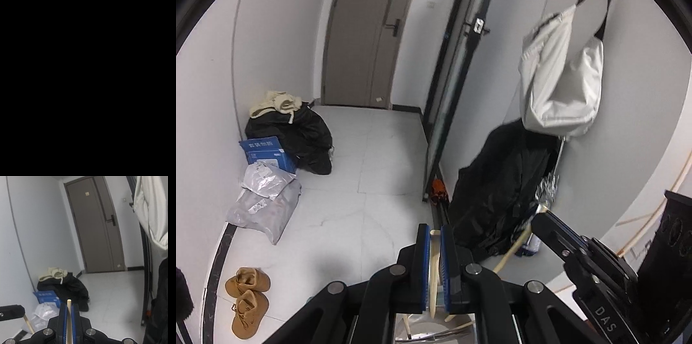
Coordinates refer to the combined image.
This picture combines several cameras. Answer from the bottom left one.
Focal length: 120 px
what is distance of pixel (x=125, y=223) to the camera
~6.8 ft

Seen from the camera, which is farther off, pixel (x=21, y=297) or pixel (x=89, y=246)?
pixel (x=89, y=246)

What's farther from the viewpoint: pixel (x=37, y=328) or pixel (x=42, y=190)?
pixel (x=42, y=190)

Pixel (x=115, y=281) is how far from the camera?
~6.4 ft

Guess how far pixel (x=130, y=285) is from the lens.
~5.6 ft

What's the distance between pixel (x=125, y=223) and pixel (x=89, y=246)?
~2.9 ft

